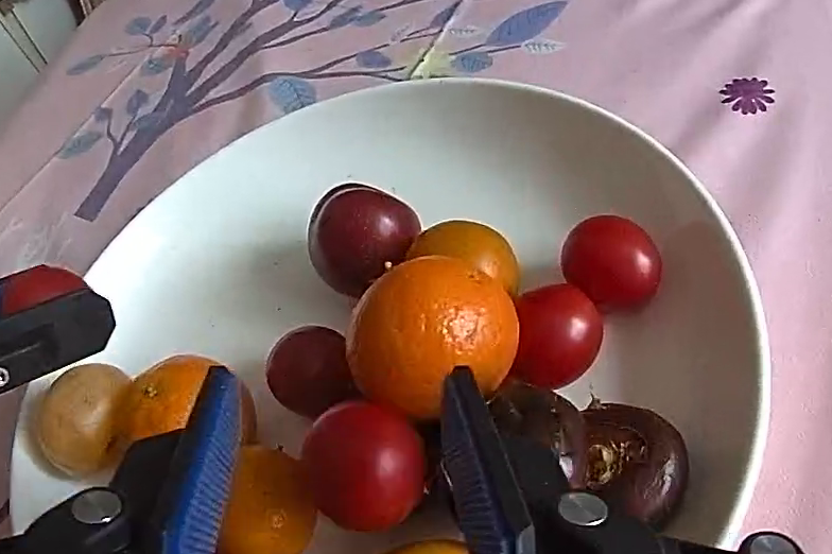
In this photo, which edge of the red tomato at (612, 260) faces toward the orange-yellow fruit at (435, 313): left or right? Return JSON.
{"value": "left"}
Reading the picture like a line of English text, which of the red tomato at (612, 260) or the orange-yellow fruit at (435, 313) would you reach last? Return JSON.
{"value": "the red tomato"}
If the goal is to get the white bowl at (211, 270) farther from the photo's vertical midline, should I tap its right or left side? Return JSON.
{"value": "right"}
